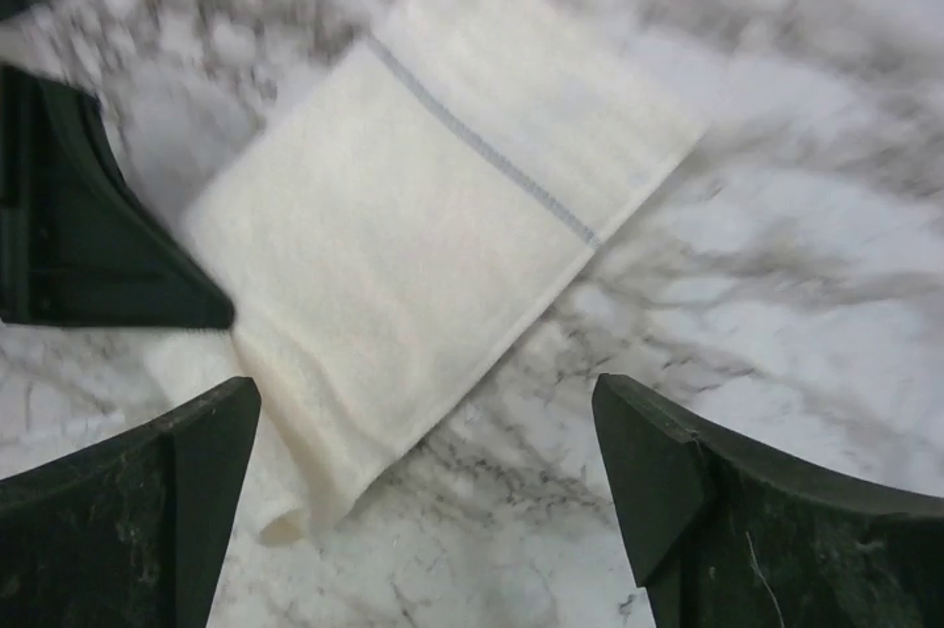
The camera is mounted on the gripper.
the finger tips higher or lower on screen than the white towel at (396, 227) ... Lower
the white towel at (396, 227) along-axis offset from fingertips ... 4.3 in
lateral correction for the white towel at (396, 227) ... Left
